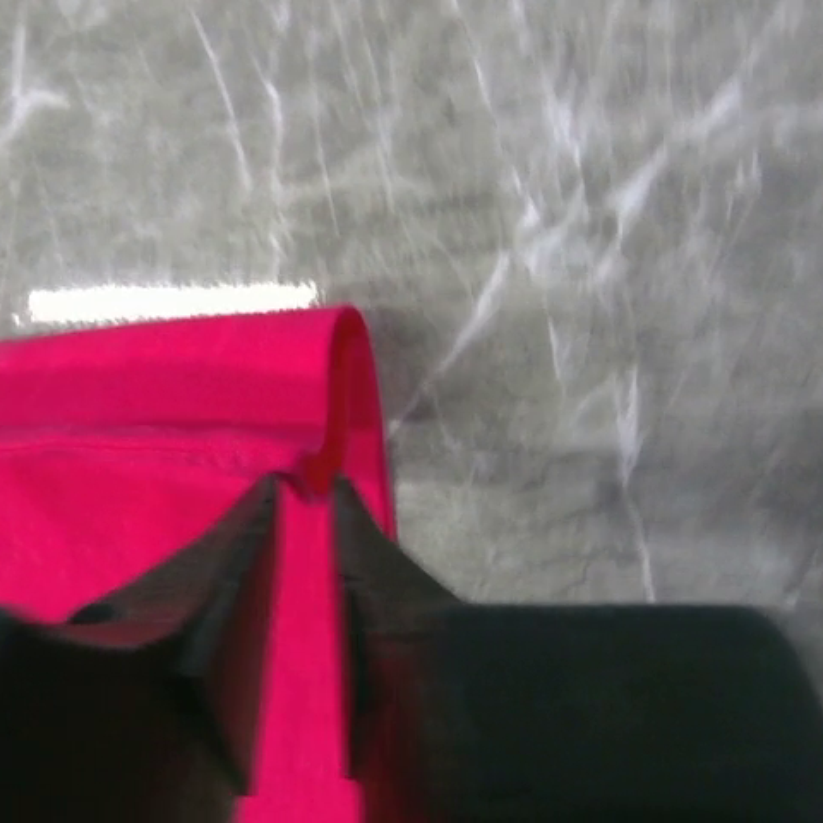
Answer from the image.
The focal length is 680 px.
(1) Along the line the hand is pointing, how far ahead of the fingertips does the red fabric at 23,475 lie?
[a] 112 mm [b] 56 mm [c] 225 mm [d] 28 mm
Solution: b
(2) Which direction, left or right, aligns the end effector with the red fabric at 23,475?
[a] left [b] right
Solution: a
